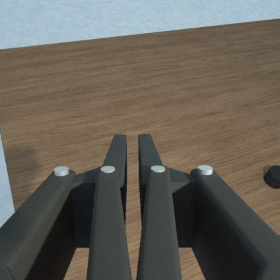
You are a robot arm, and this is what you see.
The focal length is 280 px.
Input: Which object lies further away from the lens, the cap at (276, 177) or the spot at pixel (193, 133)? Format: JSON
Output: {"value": "spot at pixel (193, 133)"}
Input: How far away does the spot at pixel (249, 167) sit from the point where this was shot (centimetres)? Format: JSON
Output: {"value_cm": 50.8}
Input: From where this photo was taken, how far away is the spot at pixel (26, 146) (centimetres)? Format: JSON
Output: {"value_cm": 46.5}
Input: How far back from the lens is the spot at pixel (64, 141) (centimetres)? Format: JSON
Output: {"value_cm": 48.5}
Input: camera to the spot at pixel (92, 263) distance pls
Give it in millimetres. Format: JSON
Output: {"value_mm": 50}
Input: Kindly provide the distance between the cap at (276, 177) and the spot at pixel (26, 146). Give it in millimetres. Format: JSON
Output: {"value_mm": 414}
